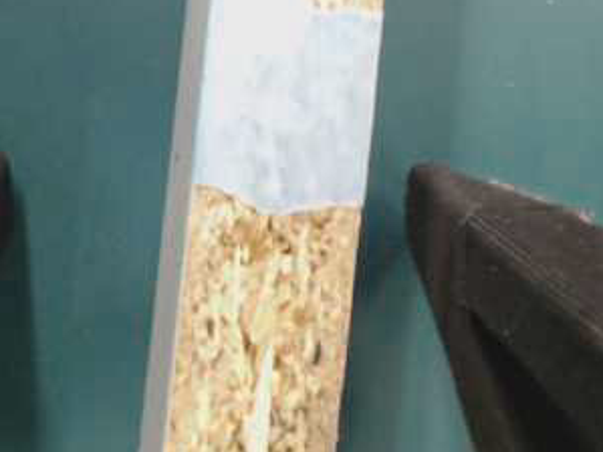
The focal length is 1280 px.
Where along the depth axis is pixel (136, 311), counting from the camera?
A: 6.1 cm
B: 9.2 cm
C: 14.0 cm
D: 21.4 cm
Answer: C
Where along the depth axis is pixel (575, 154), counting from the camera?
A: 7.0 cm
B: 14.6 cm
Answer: B
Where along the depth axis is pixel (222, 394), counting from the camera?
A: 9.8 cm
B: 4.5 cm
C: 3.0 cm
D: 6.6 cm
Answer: A
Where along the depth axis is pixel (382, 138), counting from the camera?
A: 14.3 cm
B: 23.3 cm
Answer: A
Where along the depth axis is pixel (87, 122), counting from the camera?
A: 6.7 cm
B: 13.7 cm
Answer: B
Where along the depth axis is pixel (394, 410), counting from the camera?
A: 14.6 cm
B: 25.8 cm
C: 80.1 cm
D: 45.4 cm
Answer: A
